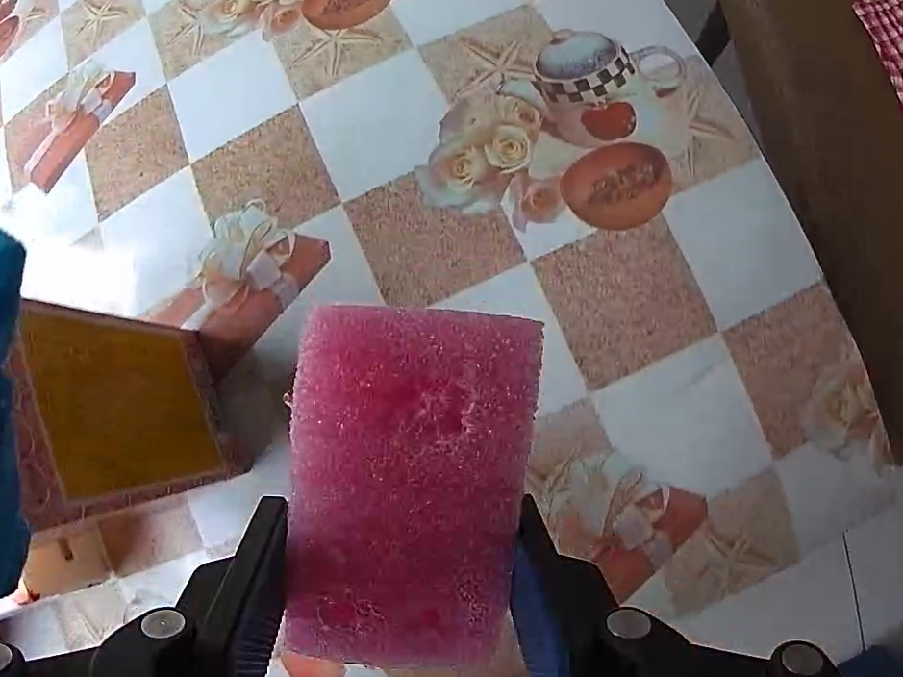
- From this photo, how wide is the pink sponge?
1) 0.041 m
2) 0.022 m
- 1
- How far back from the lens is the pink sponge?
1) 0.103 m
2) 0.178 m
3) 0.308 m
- 1
